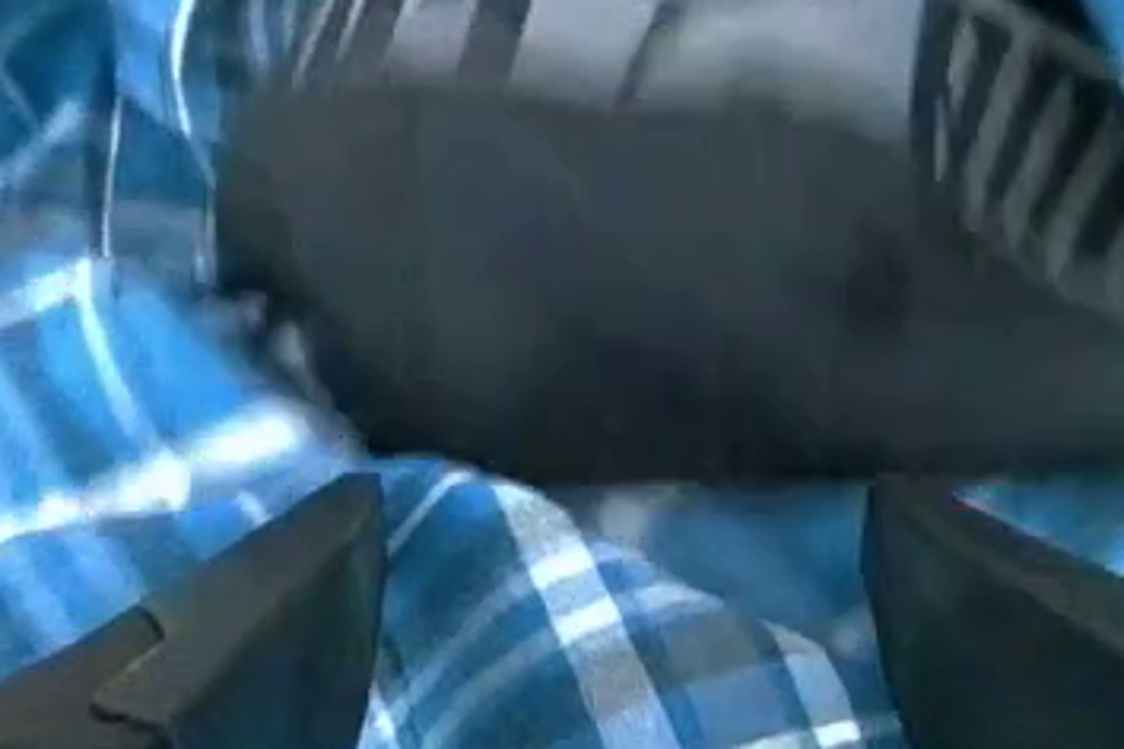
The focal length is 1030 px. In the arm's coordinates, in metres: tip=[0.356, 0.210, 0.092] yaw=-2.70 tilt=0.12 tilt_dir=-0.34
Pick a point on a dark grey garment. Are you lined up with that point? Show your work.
Dark grey garment: pixel (706, 280)
Spot straight below the gripper: (644, 465)
Gap right in the image: about 0.007 m
Gap up in the image: about 0.023 m
Image right, in the arm's axes = (cos(yaw), sin(yaw)) = (cos(-2.70), sin(-2.70)) = (-0.904, -0.427)
Image up, in the arm's axes = (-sin(yaw), cos(yaw)) = (0.427, -0.904)
Move = gap right * image right + gap up * image up = 0.007 * (-0.904, -0.427) + 0.023 * (0.427, -0.904) = (0.003, -0.024) m
New position = tip + move = (0.356, 0.210) + (0.003, -0.024) = (0.359, 0.186) m
Distance to move = sqrt(0.003^2 + (-0.024)^2) = 0.024 m
Lined up (within 0.02 m)? 0.024 >= 0.02, so no
